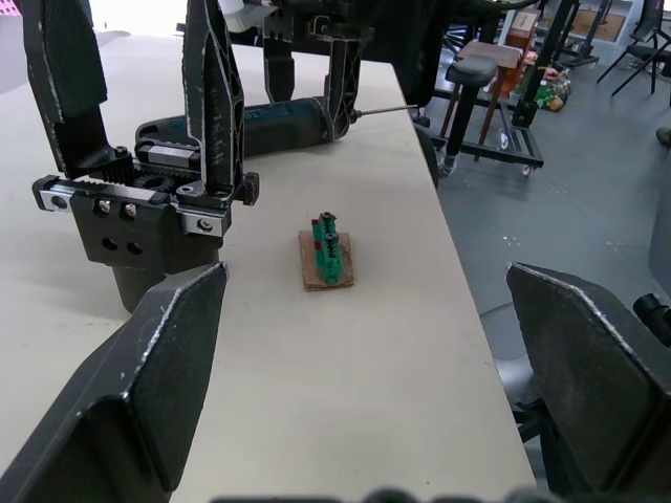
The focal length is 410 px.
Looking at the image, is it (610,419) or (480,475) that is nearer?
(610,419)

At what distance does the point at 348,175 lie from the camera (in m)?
0.33

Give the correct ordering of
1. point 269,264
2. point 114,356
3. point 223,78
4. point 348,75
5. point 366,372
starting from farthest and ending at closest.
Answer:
1. point 348,75
2. point 269,264
3. point 366,372
4. point 223,78
5. point 114,356

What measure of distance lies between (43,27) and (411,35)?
0.93m

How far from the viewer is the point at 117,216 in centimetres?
15.0

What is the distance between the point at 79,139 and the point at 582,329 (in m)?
0.18

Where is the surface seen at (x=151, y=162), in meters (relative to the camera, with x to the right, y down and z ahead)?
(-0.081, -0.039, 0.186)

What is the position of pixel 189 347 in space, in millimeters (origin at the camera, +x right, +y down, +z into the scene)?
(-26, 18, 76)

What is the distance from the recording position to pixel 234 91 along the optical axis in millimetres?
152

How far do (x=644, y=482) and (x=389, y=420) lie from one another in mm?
112

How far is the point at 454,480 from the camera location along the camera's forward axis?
0.15 metres

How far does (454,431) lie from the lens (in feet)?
0.54

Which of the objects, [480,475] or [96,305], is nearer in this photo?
[480,475]

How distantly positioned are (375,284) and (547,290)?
0.15 metres

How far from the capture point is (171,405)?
0.224 ft

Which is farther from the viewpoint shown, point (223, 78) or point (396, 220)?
point (396, 220)

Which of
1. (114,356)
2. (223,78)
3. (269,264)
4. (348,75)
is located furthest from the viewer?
(348,75)

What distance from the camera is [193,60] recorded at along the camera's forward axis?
0.438 ft

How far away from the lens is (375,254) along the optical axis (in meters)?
0.25

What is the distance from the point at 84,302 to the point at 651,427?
0.698 feet

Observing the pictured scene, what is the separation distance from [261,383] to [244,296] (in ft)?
0.17

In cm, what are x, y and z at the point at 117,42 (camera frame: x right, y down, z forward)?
(-29.0, -28.2, 55.7)

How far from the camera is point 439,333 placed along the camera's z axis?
0.20 m
